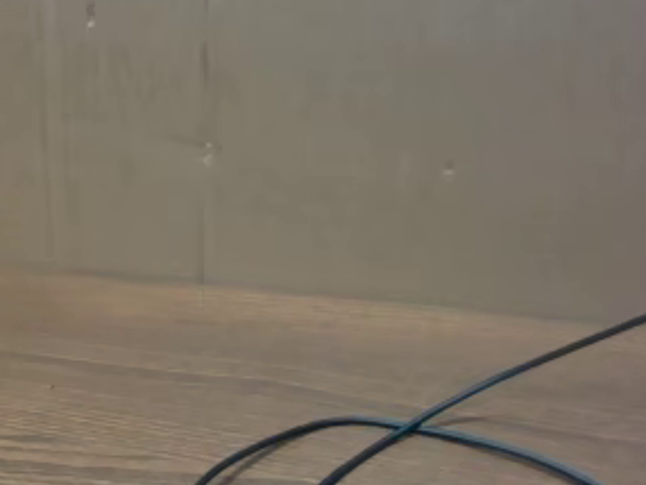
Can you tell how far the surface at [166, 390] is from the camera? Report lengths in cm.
48.4 centimetres
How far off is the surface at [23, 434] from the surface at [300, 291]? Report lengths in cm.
29.4 centimetres
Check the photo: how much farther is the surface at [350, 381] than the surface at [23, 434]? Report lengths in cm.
9.5 centimetres
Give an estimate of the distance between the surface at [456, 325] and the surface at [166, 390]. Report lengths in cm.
24.6 centimetres
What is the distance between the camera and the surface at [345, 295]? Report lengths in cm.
65.2 centimetres
